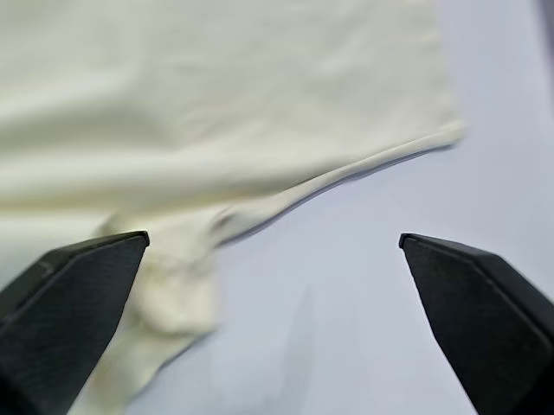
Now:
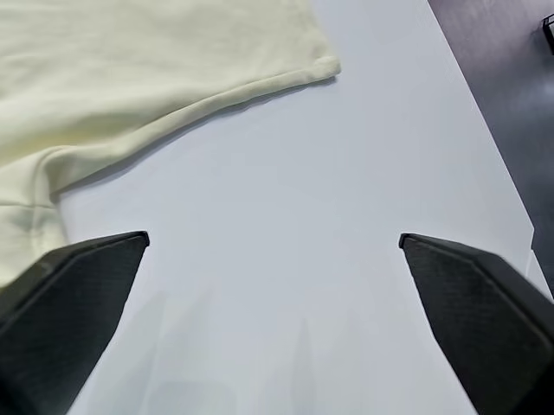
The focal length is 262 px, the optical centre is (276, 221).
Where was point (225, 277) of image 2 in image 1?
[272, 293]
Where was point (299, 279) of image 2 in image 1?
[341, 317]
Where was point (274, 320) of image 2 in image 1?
[304, 351]
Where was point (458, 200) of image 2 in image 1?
hidden
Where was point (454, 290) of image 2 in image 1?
on the gripper
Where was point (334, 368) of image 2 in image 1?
out of view
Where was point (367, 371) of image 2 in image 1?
out of view
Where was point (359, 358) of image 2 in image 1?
out of view
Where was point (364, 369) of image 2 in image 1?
out of view
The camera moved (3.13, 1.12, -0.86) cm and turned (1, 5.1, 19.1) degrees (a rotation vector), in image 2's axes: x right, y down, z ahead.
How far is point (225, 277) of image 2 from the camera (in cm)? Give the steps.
Match in image 1: (272, 293)
Lens distortion: small
Without the rotation = (272, 293) rotated by (-1, -5.1, -19.1) degrees = (274, 299)
Parallax in x = 274 - 225 = 49 px
Pixels from centre = 274 - 276 = -2 px
Depth = (focal length * move right - pixels from centre * move ahead) / parallax = (262 * 3.13 - (-2) * (-0.86)) / 49 = (820.06 - 1.72) / 49 = 818.34 / 49 = 16.7 cm
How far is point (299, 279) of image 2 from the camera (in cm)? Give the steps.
Match in image 1: (341, 317)
Lens distortion: small
Without the rotation = (341, 317) rotated by (-1, -5.1, -19.1) degrees = (345, 298)
Parallax in x = 345 - 299 = 46 px
Pixels from centre = 345 - 276 = 69 px
Depth = (focal length * move right - pixels from centre * move ahead) / parallax = (262 * 3.13 - 69 * (-0.86)) / 46 = (820.06 - (-59.34)) / 46 = 879.4 / 46 = 19.1 cm
